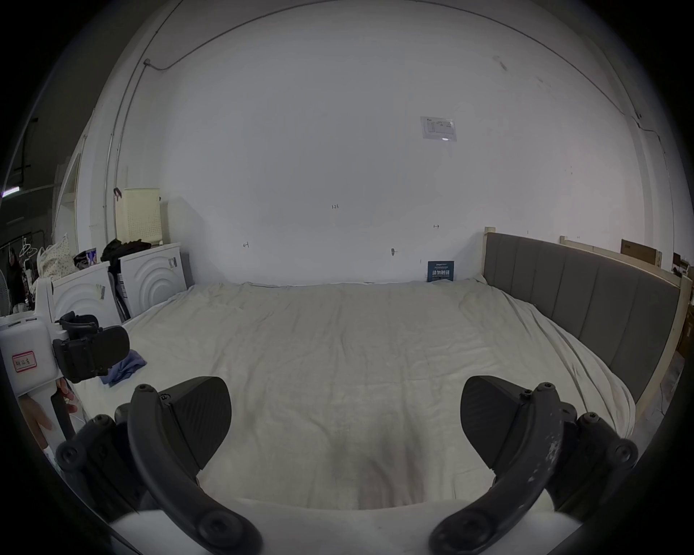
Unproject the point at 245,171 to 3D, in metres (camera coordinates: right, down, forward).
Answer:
(-0.685, -0.723, 1.162)

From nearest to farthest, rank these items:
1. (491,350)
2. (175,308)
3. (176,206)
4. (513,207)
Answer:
(491,350), (175,308), (513,207), (176,206)

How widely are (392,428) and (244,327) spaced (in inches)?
24.03

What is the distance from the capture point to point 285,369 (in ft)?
1.58

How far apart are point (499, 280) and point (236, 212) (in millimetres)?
1667

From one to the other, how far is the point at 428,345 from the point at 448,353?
0.07 m

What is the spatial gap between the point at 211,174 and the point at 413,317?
1615 millimetres

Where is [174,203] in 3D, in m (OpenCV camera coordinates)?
(-1.483, -0.642, 1.269)

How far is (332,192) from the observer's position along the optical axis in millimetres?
1159

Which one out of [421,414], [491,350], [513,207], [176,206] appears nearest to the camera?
[421,414]

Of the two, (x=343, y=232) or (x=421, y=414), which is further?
(x=343, y=232)

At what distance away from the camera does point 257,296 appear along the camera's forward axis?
40.85 inches

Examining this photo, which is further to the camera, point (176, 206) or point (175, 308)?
point (176, 206)

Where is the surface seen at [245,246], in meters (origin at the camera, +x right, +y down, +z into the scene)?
(-0.704, -0.219, 1.305)

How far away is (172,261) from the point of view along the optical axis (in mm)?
1173

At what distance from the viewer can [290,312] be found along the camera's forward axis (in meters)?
0.83

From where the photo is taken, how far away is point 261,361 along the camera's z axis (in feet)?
1.67

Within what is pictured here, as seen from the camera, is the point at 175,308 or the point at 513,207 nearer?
the point at 175,308

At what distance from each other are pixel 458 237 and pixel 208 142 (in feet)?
6.32

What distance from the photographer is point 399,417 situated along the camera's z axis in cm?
33.5

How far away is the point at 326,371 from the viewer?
477 mm

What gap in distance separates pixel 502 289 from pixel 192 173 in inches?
87.91

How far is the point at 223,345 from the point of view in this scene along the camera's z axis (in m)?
0.57
